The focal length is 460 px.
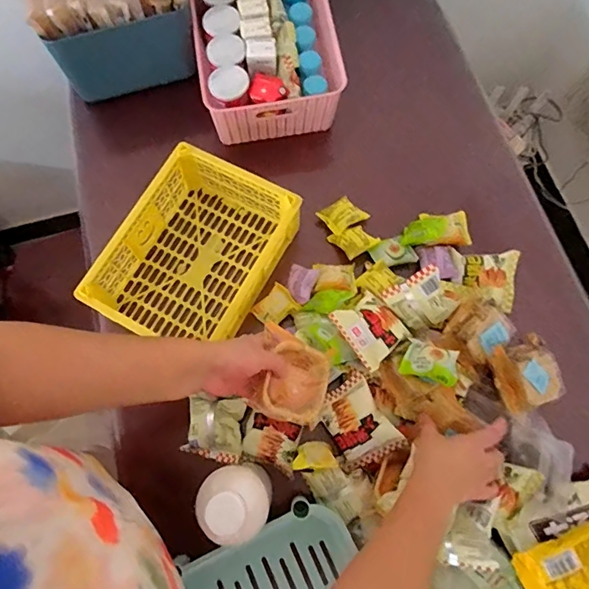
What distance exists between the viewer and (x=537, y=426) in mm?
657

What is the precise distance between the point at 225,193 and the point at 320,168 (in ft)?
0.98

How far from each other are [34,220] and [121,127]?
2.336ft

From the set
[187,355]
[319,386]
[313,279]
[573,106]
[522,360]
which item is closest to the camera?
[187,355]

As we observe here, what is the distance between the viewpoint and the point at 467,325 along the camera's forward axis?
0.67 meters

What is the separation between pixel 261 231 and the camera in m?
0.77

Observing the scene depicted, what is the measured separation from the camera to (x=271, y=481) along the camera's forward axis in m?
0.65

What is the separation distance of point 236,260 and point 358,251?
0.654 feet

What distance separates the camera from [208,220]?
779 mm

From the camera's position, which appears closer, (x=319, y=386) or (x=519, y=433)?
(x=319, y=386)

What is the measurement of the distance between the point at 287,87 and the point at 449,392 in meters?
0.53

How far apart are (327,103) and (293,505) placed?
0.62m

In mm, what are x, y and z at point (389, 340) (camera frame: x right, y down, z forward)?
(129, 63, 640)

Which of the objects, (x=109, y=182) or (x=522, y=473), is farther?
(x=109, y=182)

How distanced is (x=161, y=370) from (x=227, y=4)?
650mm

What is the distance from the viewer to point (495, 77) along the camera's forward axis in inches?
52.12

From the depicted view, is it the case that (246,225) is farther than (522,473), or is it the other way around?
(246,225)

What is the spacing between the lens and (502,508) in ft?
1.96

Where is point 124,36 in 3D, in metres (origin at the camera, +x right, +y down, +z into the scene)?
(-0.281, -0.427, 0.733)

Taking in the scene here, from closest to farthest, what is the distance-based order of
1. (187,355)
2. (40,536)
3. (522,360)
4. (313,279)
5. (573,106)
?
(40,536), (187,355), (522,360), (313,279), (573,106)

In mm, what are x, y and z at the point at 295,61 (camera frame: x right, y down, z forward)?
(0, -397, 778)

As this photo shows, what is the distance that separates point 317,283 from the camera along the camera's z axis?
2.377 feet

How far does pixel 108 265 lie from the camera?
2.215ft
